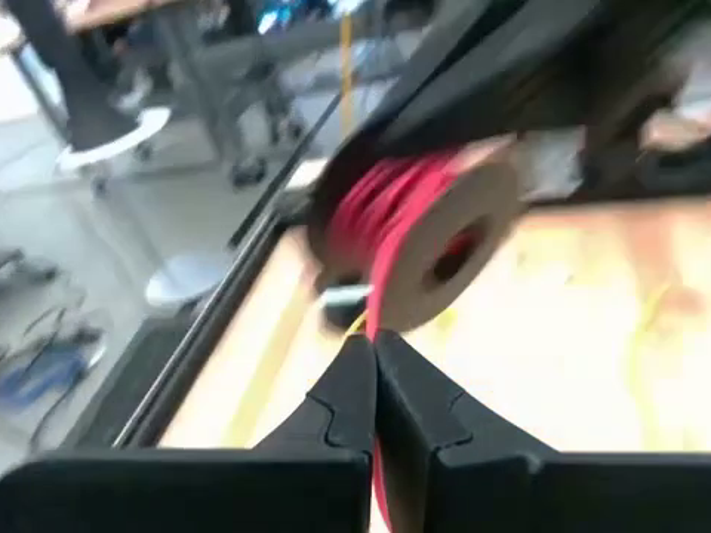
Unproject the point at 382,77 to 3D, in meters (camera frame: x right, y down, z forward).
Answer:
(0.114, -0.804, 2.058)

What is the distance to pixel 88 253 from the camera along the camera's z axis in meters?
2.380

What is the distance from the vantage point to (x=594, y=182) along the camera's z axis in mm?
477

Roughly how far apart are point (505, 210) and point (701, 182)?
40.0 cm

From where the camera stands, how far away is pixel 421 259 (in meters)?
0.137

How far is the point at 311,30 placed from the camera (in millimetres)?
1949

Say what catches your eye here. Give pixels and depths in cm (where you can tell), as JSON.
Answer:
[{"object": "reddish-orange cord", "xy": [375, 464]}, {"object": "small round reel", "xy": [424, 237], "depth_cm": 13.2}]

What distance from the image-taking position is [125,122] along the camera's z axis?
1570 millimetres

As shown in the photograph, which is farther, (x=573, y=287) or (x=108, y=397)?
(x=108, y=397)

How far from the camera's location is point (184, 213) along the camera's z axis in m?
2.457

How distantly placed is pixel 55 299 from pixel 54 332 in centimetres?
27.3

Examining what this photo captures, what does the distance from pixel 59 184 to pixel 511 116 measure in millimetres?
3972

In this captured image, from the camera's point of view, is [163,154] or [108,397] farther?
[163,154]

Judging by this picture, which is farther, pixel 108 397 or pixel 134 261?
pixel 134 261

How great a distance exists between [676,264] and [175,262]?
75.37 inches

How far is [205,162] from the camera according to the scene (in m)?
2.988

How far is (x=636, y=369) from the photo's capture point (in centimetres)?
32.8

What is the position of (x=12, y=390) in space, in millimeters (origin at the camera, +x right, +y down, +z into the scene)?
(-1233, 445, 1643)
